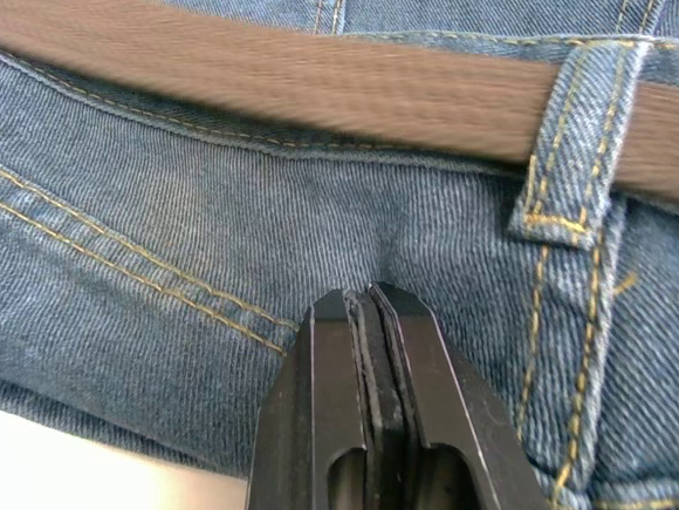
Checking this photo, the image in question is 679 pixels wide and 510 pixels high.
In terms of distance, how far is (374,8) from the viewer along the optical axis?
0.129m

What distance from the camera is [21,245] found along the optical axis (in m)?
0.105

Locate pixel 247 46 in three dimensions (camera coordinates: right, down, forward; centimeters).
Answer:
(-2.3, -5.1, 11.3)

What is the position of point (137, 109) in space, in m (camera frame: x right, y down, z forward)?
(-0.054, -0.038, 0.120)

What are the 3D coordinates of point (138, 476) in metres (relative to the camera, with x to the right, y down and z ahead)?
(-0.045, 0.050, 0.101)

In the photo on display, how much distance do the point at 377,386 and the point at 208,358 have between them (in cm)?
4.3

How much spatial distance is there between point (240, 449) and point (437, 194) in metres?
0.064

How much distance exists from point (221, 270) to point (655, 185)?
8.6cm

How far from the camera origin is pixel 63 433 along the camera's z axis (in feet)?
0.329

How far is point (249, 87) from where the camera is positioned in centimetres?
10.7

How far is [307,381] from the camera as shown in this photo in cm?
6.3

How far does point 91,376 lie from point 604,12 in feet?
0.496

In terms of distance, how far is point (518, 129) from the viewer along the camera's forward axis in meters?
0.088

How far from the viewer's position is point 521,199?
8.4 cm

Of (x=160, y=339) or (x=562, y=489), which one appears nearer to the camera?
(x=562, y=489)

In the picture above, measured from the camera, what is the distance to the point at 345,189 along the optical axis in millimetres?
103

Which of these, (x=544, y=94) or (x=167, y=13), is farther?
(x=167, y=13)

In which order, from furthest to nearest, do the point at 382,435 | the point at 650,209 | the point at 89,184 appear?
the point at 89,184
the point at 650,209
the point at 382,435

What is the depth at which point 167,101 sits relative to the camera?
11.8cm

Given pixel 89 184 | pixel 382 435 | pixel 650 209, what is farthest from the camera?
pixel 89 184

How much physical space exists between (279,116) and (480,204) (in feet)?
0.160

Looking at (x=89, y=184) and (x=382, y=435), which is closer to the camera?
(x=382, y=435)

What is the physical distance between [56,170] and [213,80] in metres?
0.046
